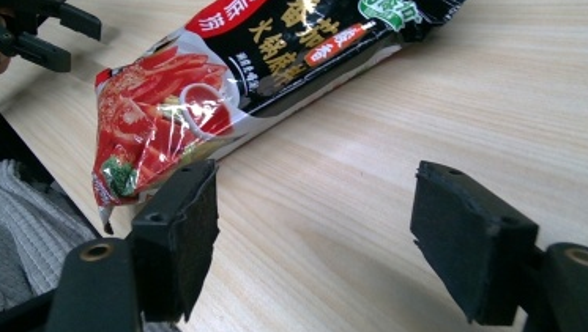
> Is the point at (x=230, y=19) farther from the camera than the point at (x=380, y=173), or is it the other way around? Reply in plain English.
Farther: the point at (x=230, y=19)
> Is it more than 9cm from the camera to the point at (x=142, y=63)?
yep
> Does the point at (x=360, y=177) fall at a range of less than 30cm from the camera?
yep
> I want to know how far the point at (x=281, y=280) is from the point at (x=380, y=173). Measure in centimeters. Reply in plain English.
Approximately 6.5cm.
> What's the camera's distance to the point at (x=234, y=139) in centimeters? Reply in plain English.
I'd estimate 18.6cm.
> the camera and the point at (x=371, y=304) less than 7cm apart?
nope
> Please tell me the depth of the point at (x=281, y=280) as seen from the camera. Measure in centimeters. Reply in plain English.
It's roughly 15.1cm from the lens.
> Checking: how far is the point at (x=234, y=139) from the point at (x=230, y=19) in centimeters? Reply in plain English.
I'd say 8.9cm.
